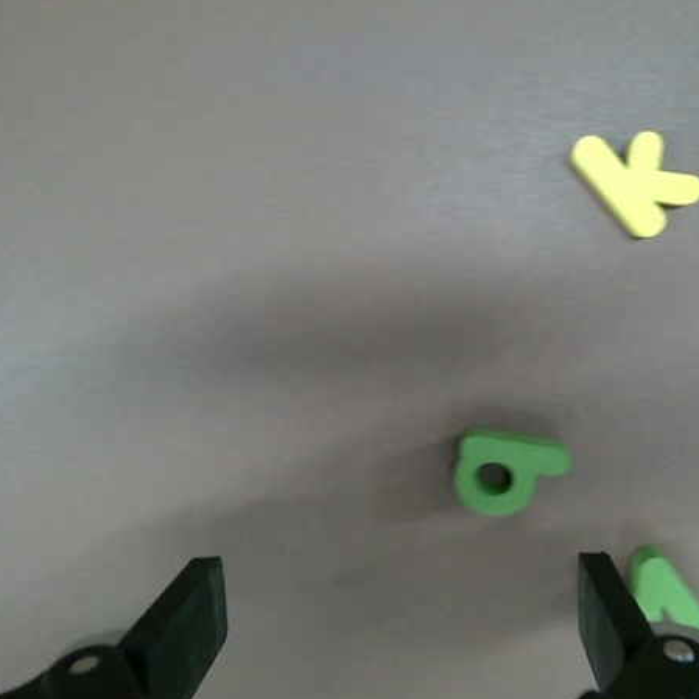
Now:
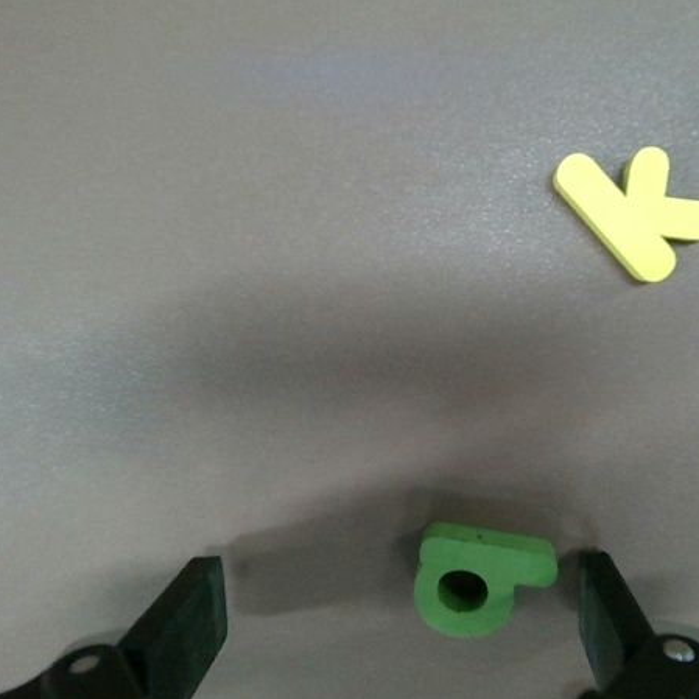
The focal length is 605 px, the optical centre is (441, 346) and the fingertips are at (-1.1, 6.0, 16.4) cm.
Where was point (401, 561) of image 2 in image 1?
[444, 456]
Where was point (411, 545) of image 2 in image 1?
[452, 444]
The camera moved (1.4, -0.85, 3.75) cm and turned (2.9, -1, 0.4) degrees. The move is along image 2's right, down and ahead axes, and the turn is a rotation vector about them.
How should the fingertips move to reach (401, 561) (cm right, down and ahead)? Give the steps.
In image 1: (444, 456)
Lens distortion: small
Without the rotation = (444, 456) rotated by (-2.9, 1, -0.4) degrees = (456, 488)
Shift in y = 488 - 561 = -73 px
Pixels from centre = 488 - 346 = 142 px
Depth = (focal length * move down - pixels from centre * move ahead) / shift = (605 * (-0.85) - 142 * 3.75) / (-73) = (-514.25 - 532.5) / (-73) = -1046.75 / (-73) = 14.3 cm
Right of the camera = (x - centre x) * depth / focal length = (401 - 441) * 14.3 / 605 = -0.9 cm
Down from the camera = (y - centre y) * depth / focal length = (561 - 346) * 14.3 / 605 = 5.1 cm
Offset = (right, down, depth) - fingertips = (-0.9, 5.1, 14.3) - (-1.1, 6.0, 16.4) = (0.2, -0.9, -2.1) cm
Is that point where the fingertips would close? maybe
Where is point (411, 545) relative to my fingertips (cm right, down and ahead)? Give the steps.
In image 1: (452, 444)
Lens distortion: small
Without the rotation = (452, 444) rotated by (-2.9, 1, -0.4) degrees = (464, 476)
Shift in y = 476 - 545 = -69 px
Pixels from centre = 476 - 346 = 130 px
Depth = (focal length * move down - pixels from centre * move ahead) / shift = (605 * (-0.85) - 130 * 3.75) / (-69) = (-514.25 - 487.5) / (-69) = -1001.75 / (-69) = 14.5 cm
Right of the camera = (x - centre x) * depth / focal length = (411 - 441) * 14.5 / 605 = -0.7 cm
Down from the camera = (y - centre y) * depth / focal length = (545 - 346) * 14.5 / 605 = 4.8 cm
Offset = (right, down, depth) - fingertips = (-0.7, 4.8, 14.5) - (-1.1, 6.0, 16.4) = (0.4, -1.2, -1.9) cm
Is that point where the fingertips would close? maybe
